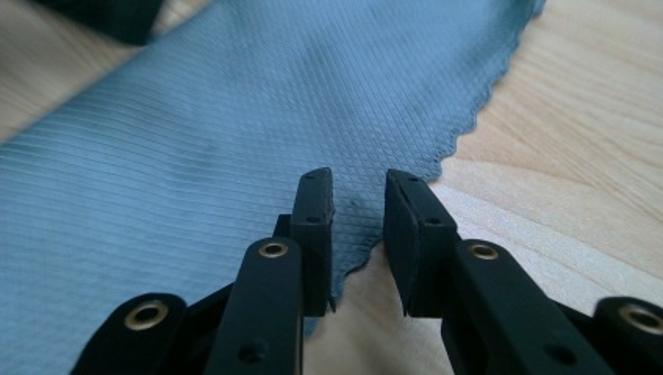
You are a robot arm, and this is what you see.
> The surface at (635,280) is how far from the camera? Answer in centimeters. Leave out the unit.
10.4
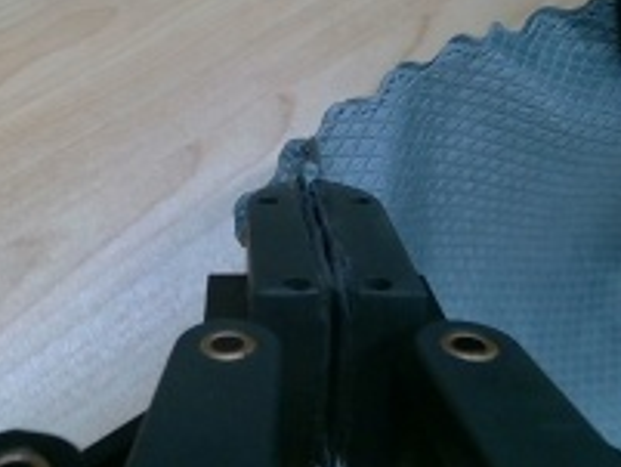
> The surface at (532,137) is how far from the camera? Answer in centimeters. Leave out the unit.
13.7
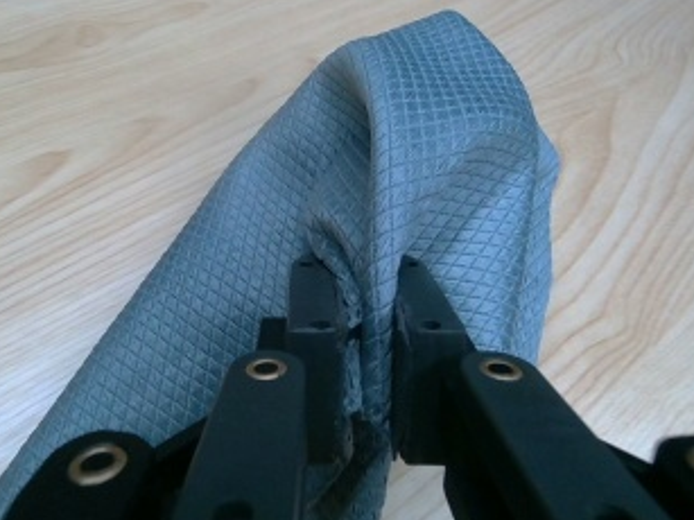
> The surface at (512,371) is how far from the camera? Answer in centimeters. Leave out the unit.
7.3
